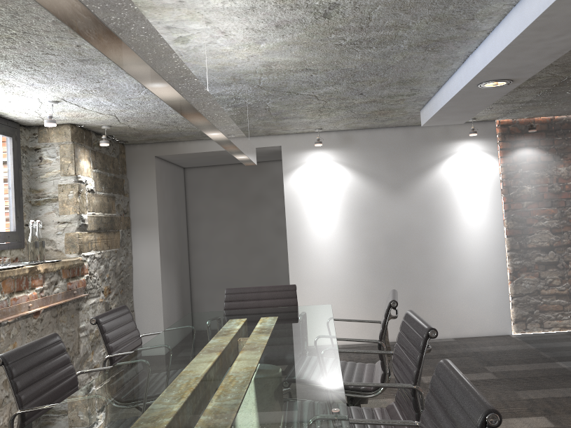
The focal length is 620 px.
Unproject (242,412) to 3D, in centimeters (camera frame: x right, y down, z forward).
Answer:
(-12, 56, 178)

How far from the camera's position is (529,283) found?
18.1ft

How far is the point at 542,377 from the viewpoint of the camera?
4.50m

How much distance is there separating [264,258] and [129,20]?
21.0ft

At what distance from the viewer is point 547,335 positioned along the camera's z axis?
515cm

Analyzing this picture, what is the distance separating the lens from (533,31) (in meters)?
2.68

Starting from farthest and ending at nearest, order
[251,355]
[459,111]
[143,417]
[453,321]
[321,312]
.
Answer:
[453,321] → [459,111] → [321,312] → [251,355] → [143,417]

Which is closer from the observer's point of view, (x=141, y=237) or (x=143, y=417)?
(x=143, y=417)

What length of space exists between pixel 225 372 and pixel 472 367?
324 centimetres

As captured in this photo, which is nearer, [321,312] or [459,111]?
[321,312]

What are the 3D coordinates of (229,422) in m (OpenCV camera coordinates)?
(-0.15, 0.56, 1.70)

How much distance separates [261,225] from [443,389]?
6.14 metres

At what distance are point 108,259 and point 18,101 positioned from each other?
1.89 metres

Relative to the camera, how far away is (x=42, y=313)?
4.25 meters

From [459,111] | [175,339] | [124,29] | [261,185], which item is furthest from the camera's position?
[261,185]

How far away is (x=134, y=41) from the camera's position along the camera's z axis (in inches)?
53.3

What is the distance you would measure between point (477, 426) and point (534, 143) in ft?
14.3

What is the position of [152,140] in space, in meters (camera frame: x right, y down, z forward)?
(-1.32, -0.73, 6.19)

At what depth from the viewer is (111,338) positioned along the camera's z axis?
3176mm

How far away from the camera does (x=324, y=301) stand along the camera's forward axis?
624 centimetres

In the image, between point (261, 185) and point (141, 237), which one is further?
point (261, 185)

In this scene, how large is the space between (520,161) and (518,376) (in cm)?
196

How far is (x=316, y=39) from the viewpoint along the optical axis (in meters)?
3.10
